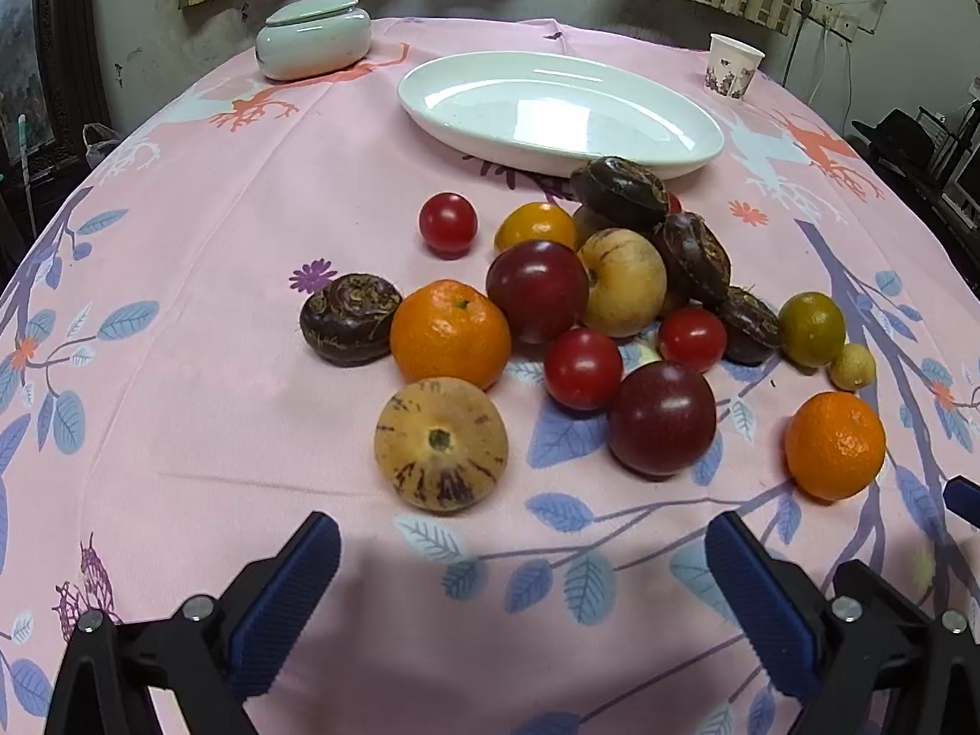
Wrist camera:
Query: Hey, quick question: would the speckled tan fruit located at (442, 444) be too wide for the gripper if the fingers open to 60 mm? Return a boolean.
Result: false
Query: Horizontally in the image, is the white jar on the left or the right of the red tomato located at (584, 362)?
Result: left
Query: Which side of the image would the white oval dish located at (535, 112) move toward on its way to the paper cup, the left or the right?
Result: right
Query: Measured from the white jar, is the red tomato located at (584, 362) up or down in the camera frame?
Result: down
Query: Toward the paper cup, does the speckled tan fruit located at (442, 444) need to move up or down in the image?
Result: up
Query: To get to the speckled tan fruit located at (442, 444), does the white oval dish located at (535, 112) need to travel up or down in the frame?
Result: down
